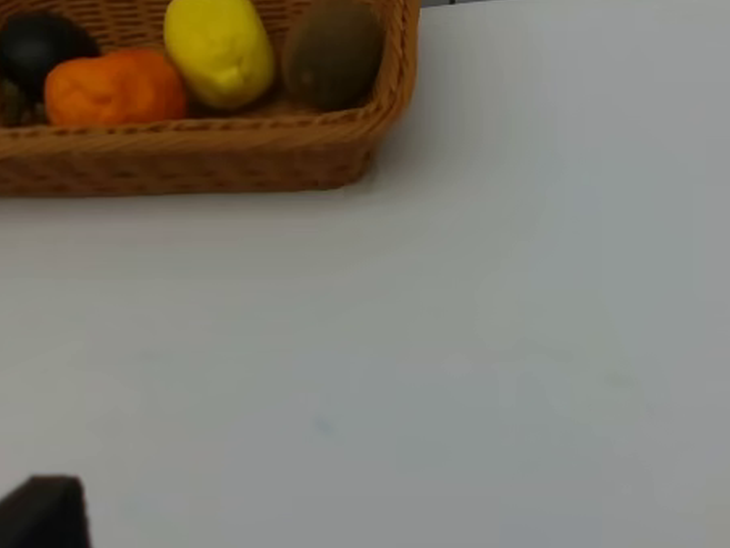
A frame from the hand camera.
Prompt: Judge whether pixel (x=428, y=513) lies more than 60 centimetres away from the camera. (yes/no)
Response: No.

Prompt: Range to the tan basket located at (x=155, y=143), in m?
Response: Around 0.491 metres.

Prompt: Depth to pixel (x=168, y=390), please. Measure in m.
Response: Around 0.471 metres.

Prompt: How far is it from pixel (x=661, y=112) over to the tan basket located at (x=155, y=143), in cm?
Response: Around 28.9 centimetres.

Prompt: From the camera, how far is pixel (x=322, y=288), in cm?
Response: Around 50.3 centimetres.

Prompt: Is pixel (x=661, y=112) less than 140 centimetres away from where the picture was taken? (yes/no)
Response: Yes.

